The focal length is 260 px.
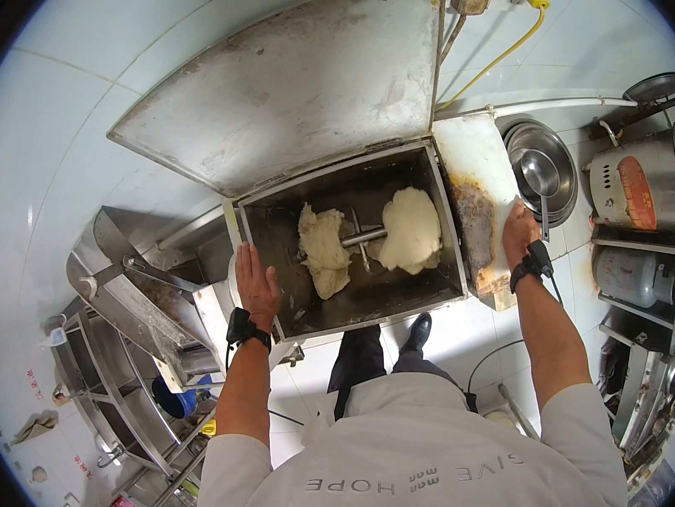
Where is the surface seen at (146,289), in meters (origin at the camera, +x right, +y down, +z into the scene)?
(-0.386, 0.070, 0.417)

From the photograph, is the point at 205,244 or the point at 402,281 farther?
the point at 205,244

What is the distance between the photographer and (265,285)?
49.8 centimetres

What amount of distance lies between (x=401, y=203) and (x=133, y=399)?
1.592 m

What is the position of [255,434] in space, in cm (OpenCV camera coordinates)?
(-11.1, 23.7, 26.9)

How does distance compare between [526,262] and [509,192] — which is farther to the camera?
[509,192]

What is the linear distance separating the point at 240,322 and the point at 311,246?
0.327 metres

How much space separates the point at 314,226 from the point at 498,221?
0.464 meters

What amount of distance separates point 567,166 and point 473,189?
1.909ft

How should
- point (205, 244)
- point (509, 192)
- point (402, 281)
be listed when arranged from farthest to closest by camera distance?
point (205, 244) > point (402, 281) > point (509, 192)

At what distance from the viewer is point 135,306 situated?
0.549 metres

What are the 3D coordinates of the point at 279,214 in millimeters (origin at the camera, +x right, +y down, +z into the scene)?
(-163, -109, 708)

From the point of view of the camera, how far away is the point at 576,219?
1.076 m

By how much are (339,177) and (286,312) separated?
399 millimetres

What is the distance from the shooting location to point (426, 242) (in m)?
0.559

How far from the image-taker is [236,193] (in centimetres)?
50.3

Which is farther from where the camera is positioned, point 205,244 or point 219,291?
point 205,244

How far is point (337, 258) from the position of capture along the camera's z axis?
0.693 metres

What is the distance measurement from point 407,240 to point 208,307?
1.588 ft

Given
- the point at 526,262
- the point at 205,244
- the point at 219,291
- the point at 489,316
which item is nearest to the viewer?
the point at 526,262

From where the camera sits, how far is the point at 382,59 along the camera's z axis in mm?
247

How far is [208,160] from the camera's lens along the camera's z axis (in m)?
0.366

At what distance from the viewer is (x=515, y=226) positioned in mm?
400
